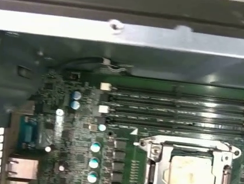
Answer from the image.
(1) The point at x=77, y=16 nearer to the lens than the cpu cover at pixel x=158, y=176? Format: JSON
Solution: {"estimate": true}
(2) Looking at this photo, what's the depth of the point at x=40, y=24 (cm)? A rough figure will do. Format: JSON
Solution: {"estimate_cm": 8}
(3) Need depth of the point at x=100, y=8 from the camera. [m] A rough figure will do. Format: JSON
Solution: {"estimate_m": 0.08}
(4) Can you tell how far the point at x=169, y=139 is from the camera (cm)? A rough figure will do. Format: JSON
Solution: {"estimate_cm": 22}
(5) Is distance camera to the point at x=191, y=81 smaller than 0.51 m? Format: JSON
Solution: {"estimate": true}
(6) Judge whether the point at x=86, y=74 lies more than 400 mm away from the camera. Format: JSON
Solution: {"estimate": false}
